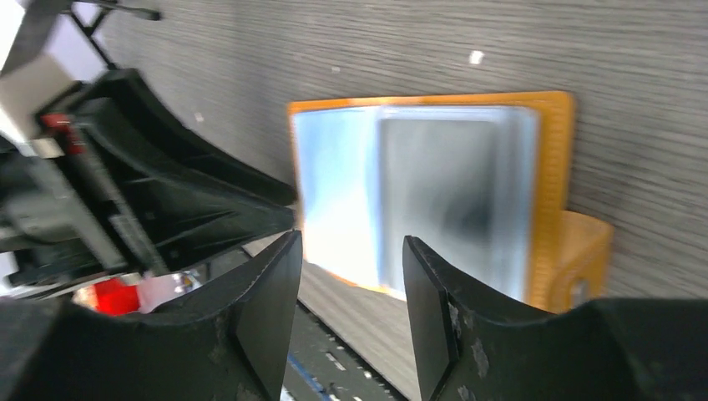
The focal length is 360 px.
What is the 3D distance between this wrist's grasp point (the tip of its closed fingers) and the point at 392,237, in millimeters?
36

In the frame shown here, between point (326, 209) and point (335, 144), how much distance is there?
0.040 metres

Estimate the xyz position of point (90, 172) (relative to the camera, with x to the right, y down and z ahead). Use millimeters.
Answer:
(-126, -14, 170)

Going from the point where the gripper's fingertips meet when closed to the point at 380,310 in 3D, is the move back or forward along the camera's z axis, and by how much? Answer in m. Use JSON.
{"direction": "forward", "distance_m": 0.065}

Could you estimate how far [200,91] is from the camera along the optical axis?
31.9cm

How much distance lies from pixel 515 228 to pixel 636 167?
42 millimetres

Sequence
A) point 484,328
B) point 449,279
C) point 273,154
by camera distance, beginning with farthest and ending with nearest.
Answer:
point 273,154, point 449,279, point 484,328

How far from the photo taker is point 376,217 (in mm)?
184

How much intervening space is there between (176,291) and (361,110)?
1.420 ft

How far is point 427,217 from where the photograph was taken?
160mm

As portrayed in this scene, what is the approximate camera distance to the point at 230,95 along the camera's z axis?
0.927ft

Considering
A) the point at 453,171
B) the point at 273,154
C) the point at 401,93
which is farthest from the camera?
the point at 273,154

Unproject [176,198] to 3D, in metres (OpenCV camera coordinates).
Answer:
(-0.098, -0.002, 0.197)

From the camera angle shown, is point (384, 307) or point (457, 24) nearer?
point (457, 24)

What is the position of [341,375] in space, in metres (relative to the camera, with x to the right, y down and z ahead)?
(-0.011, 0.127, 0.263)

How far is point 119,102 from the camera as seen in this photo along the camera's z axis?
19.1 cm

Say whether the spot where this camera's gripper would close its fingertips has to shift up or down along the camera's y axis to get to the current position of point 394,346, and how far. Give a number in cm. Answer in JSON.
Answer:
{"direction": "down", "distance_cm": 6.9}

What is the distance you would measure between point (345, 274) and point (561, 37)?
0.156 m

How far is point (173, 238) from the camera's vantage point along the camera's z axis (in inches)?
7.85

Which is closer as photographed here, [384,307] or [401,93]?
[401,93]

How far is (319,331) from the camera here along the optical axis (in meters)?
0.271

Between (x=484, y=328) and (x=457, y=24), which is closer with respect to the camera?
(x=484, y=328)

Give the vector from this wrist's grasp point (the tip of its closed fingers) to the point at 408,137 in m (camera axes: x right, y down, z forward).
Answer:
(0.026, -0.045, 0.009)

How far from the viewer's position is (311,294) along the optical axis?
26.6cm

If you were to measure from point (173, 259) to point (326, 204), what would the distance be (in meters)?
0.094

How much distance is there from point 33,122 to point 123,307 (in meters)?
0.755

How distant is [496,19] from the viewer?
0.424 feet
